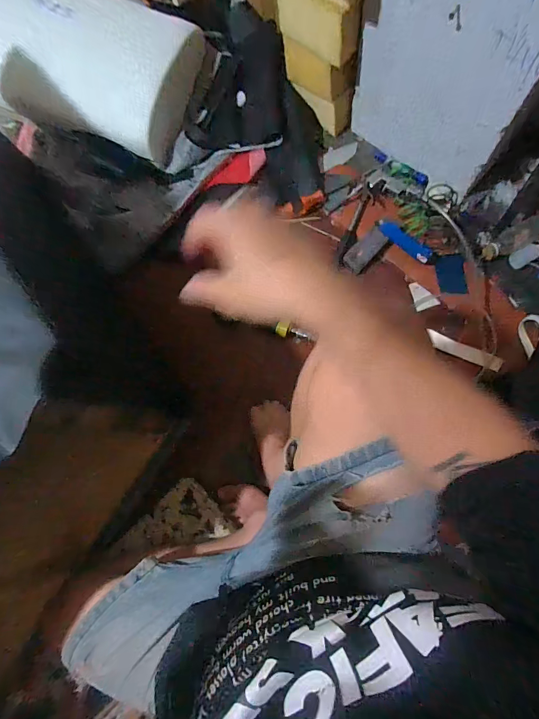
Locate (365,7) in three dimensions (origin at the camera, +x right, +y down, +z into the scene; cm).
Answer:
(16.7, -56.6, 63.9)

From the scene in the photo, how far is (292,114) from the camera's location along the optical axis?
0.82m

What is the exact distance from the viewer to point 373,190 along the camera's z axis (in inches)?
29.68

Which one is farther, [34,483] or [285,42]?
[285,42]

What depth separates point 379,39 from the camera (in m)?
0.66

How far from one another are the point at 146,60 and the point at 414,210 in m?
0.61

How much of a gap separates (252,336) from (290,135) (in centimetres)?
44.6

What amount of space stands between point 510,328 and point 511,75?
417mm

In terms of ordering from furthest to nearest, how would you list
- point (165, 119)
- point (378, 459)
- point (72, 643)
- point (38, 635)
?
point (165, 119)
point (38, 635)
point (72, 643)
point (378, 459)

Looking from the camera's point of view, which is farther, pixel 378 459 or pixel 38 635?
pixel 38 635

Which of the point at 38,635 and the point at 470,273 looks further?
the point at 470,273

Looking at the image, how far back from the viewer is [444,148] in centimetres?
71.9

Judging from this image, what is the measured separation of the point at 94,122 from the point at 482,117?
0.76m

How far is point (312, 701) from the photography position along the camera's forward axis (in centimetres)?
19.4

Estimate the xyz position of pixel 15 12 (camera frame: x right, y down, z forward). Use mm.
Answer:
(-483, -654, 824)

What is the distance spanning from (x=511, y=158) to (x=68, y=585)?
1207 mm

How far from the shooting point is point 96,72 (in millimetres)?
809

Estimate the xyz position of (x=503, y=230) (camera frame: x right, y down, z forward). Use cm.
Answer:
(48.6, -25.4, 70.1)

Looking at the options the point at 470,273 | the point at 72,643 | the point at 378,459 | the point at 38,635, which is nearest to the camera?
the point at 378,459

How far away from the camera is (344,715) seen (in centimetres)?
18.0

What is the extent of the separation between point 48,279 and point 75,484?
1.541 ft

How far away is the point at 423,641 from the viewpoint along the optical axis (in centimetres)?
18.1

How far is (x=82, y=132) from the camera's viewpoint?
0.83m
